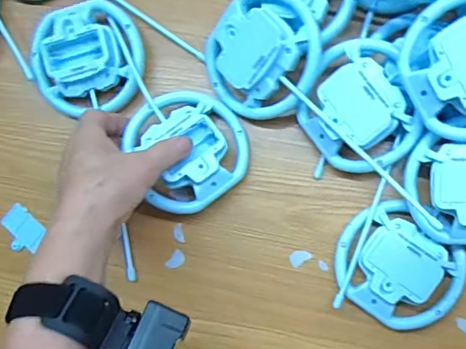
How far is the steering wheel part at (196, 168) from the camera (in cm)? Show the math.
Opposite edges: (121, 144), (249, 145)
Physical span ≈ 11.0 cm
Span in pixels = √((249 - 121)² + (145 - 144)²) = 128 px
Focal length ≈ 480 px
Distance = focal length × physical span / span in pixels = 480 × 11.0 / 128 = 41.2 cm
